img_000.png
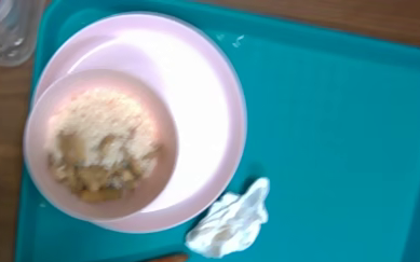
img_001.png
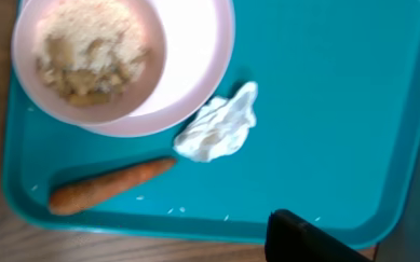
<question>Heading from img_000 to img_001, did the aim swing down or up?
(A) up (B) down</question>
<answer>(B) down</answer>
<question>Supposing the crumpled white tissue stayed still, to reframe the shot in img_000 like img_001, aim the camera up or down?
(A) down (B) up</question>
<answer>(A) down</answer>
